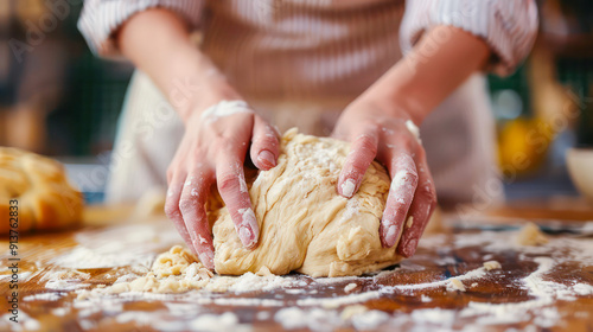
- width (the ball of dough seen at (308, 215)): 17.0cm.
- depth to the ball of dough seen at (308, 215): 65.4cm.
